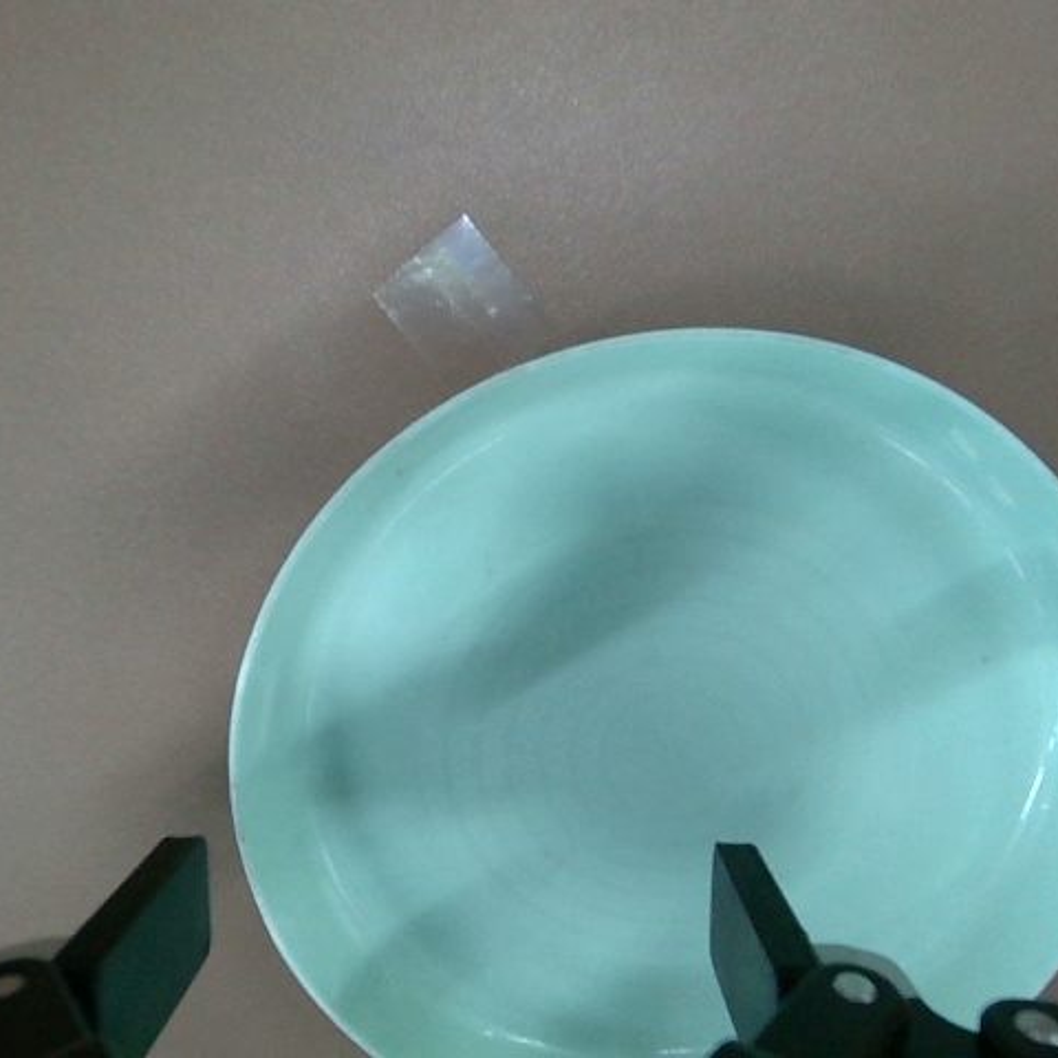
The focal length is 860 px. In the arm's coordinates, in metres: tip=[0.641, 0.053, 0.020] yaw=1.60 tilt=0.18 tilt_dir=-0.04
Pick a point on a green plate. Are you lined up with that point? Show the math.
Green plate: pixel (686, 706)
Where the gripper would land: (469, 802)
Offset right in the image ≈ 0.047 m
Offset up in the image ≈ 0.020 m
Image right, in the arm's axes = (cos(yaw), sin(yaw)) = (cos(1.60), sin(1.60)) = (-0.029, 1.000)
Image up, in the arm's axes = (-sin(yaw), cos(yaw)) = (-1.000, -0.029)
Move = offset right × image right + offset up × image up = 0.047 × (-0.029, 1.000) + 0.020 × (-1.000, -0.029) = (-0.021, 0.046) m
Target = tip + move = (0.641, 0.053) + (-0.021, 0.046) = (0.620, 0.099) m
Length of the move = √((-0.021)² + 0.046²) = 0.051 m
Lined up (within 0.02 m)? 0.051 ≥ 0.02, so no
